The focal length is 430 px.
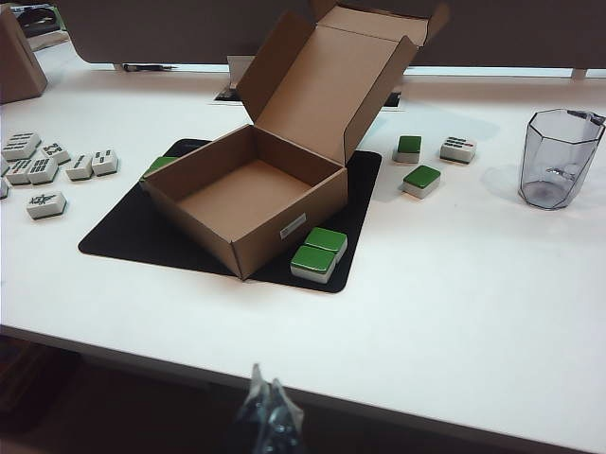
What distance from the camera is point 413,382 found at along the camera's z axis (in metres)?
0.393

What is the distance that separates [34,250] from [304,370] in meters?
0.414

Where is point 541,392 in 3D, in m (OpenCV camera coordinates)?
(0.202, 0.145, 0.376)

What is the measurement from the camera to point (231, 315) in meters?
0.469

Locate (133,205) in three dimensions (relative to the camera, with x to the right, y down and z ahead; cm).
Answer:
(-25.6, -2.9, 63.3)

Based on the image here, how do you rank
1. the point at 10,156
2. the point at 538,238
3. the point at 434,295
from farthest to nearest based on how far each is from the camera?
the point at 10,156
the point at 538,238
the point at 434,295

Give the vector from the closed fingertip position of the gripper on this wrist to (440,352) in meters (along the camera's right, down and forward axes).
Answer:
(0.135, 0.084, 0.317)

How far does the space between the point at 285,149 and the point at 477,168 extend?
28.0 cm

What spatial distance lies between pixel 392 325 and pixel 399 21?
1.377 feet

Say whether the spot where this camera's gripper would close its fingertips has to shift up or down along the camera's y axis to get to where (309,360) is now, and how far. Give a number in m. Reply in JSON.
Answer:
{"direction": "down", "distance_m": 0.094}

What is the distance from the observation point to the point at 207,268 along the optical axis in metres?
0.524

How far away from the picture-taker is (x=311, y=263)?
1.567 feet

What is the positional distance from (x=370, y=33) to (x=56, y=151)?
0.553 metres

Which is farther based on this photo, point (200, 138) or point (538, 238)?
point (200, 138)

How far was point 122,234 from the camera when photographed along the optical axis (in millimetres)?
587

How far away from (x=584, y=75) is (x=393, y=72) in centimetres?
49.9

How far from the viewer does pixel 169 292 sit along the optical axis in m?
0.501

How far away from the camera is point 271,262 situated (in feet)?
1.711

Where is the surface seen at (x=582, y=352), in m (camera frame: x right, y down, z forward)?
(0.254, 0.117, 0.399)

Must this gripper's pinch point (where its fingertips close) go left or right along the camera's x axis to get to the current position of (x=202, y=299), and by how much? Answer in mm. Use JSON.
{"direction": "left", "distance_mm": 112}

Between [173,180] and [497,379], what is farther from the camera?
[173,180]

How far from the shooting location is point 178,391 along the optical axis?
1.239 metres

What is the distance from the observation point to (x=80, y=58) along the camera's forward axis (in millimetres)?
1164

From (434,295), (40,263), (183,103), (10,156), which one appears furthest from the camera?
(183,103)

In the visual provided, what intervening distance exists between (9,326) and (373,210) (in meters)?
0.455

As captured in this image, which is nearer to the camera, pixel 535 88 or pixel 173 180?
pixel 173 180

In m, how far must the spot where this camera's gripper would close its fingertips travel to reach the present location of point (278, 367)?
0.336
